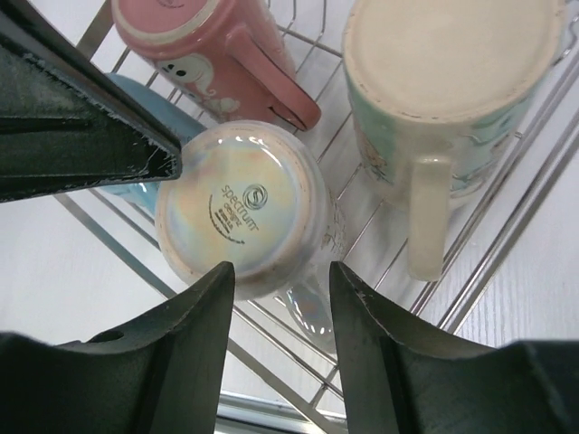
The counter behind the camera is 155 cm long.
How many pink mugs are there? There is one pink mug.
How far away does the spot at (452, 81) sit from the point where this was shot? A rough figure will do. 0.12 meters
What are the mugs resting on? A metal wire rack
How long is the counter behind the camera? The counter behind the camera is 155 cm long.
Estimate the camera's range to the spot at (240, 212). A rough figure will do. 0.16 meters
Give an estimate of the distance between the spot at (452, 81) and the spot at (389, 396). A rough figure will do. 0.11 meters
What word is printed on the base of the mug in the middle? Spectrum
